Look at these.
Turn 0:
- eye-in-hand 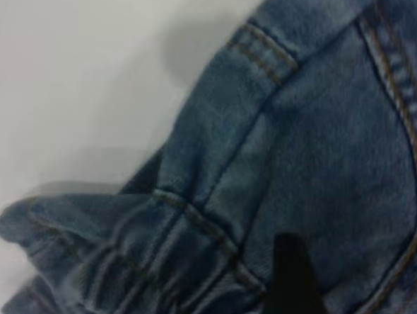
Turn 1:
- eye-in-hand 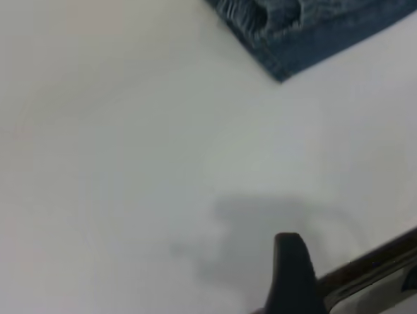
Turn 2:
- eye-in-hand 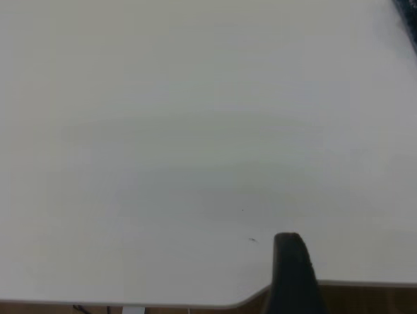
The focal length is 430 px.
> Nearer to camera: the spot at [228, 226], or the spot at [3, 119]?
spot at [228, 226]
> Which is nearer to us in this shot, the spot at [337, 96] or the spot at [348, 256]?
spot at [348, 256]
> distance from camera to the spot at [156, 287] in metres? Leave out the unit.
0.36
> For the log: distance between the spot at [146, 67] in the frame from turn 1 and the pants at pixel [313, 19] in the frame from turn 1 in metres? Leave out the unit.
0.19
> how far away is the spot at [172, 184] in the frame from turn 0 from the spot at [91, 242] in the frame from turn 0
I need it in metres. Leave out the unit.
0.04
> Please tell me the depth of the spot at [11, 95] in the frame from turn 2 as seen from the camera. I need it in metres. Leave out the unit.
0.48
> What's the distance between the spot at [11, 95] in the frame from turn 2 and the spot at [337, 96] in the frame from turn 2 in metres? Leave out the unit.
0.35
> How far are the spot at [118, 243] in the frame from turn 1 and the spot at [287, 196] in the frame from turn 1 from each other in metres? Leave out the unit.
0.19
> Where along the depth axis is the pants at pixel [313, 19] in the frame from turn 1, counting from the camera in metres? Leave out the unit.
0.47
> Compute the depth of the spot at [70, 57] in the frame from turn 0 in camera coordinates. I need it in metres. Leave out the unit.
0.18
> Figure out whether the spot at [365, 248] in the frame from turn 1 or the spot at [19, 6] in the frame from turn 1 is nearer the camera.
spot at [365, 248] in the frame from turn 1
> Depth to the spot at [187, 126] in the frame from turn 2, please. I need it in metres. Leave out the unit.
0.45
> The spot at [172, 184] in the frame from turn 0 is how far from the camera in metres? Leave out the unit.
0.17
